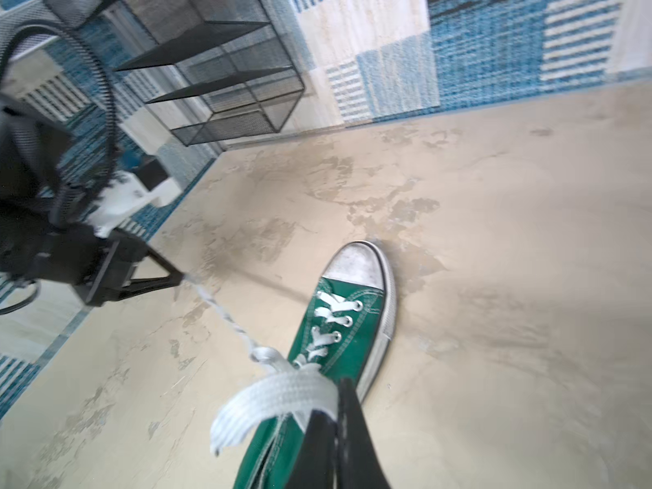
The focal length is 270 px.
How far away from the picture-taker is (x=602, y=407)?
178 millimetres

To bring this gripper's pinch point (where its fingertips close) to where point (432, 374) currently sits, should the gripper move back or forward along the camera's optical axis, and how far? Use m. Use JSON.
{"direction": "forward", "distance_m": 0.141}

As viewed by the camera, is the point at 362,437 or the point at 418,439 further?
the point at 418,439

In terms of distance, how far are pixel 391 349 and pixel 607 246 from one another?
20.5 cm

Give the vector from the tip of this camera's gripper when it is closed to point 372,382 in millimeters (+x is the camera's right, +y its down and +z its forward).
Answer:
(41, 69, 157)

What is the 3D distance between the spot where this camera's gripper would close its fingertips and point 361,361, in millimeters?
157

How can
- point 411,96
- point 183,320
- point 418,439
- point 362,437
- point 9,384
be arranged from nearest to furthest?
point 362,437 < point 418,439 < point 183,320 < point 411,96 < point 9,384

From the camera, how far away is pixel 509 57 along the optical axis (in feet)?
1.243

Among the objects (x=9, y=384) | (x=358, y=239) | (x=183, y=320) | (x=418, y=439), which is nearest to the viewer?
(x=418, y=439)

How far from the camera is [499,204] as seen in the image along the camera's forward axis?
298 mm

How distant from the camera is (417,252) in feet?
1.019

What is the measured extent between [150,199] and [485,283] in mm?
353

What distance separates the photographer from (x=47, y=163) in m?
0.220

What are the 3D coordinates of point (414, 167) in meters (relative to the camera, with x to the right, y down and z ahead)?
(0.129, -0.104, 0.395)

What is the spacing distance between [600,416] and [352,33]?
533 mm

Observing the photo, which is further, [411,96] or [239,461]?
[411,96]

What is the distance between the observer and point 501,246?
0.888 feet

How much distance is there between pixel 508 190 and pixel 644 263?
0.414 feet

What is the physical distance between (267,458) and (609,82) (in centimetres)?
54.6

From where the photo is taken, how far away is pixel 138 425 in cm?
35.1

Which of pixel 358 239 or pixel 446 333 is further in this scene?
pixel 358 239

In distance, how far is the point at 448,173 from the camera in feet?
1.179

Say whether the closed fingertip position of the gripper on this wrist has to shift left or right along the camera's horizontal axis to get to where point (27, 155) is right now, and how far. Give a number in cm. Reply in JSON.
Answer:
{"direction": "left", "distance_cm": 22.3}

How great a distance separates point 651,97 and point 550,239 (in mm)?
211

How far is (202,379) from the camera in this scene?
0.347 m

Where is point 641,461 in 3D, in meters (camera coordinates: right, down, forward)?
(0.189, 0.122, 0.159)

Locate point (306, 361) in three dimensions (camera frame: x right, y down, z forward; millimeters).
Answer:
(-16, 93, 236)
